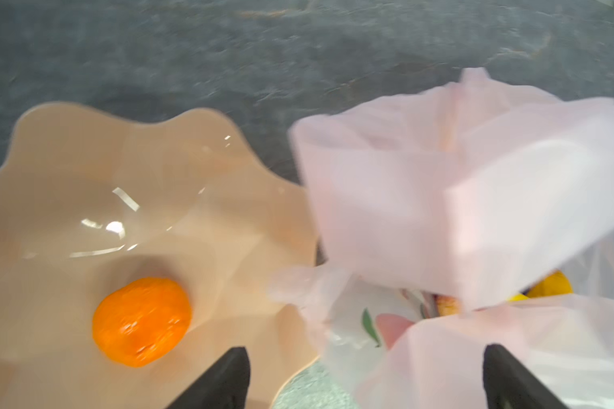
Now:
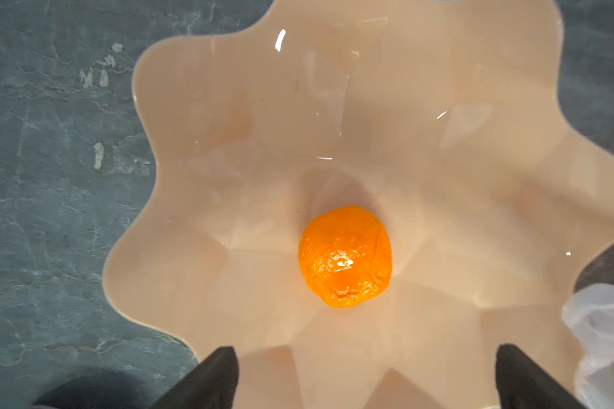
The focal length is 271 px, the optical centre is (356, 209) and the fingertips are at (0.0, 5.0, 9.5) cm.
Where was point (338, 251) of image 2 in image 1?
[124, 319]
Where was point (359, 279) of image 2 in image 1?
[151, 332]
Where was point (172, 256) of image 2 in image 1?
out of view
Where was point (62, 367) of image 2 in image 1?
out of view
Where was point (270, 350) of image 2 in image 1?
out of view
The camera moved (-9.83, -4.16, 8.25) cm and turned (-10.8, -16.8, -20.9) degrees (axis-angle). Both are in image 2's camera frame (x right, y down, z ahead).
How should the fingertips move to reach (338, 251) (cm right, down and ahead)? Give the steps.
In image 1: (124, 319)
Lens distortion: small
With the camera's turn undone = (124, 319) rotated by (10.8, 16.8, 20.9) degrees = (230, 192)
Parallax in x = 230 - 338 = -108 px
Pixels from centre = 230 - 356 = -126 px
Depth = (focal length * move right - pixels from centre * move ahead) / parallax = (271 * (-9.83) - (-126) * 8.25) / (-108) = (-2663.93 - (-1039.5)) / (-108) = -1624.43 / (-108) = 15.0 cm
Right of the camera = (x - centre x) * depth / focal length = (338 - 356) * 15.0 / 271 = -1.0 cm
Down from the camera = (y - centre y) * depth / focal length = (251 - 209) * 15.0 / 271 = 2.3 cm
Offset = (right, down, depth) - fingertips = (-1.0, 2.3, 15.0) - (0.0, 5.0, 9.5) = (-1.0, -2.7, 5.5) cm
If I closed now, would that point be between the fingertips? no
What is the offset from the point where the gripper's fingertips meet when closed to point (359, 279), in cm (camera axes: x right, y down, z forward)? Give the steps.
In image 1: (151, 332)
Lens distortion: small
With the camera's turn undone = (151, 332) rotated by (10.8, 16.8, 20.9) degrees = (245, 210)
Parallax in x = 245 - 359 = -114 px
Pixels from centre = 245 - 356 = -111 px
Depth = (focal length * move right - pixels from centre * move ahead) / parallax = (271 * (-9.83) - (-111) * 8.25) / (-114) = (-2663.93 - (-915.75)) / (-114) = -1748.18 / (-114) = 15.3 cm
Right of the camera: about 0.2 cm
Down from the camera: about 3.7 cm
Offset = (right, down, depth) - fingertips = (0.2, 3.7, 15.3) - (0.0, 5.0, 9.5) = (0.2, -1.3, 5.8) cm
If I closed now, would that point be between the fingertips? no
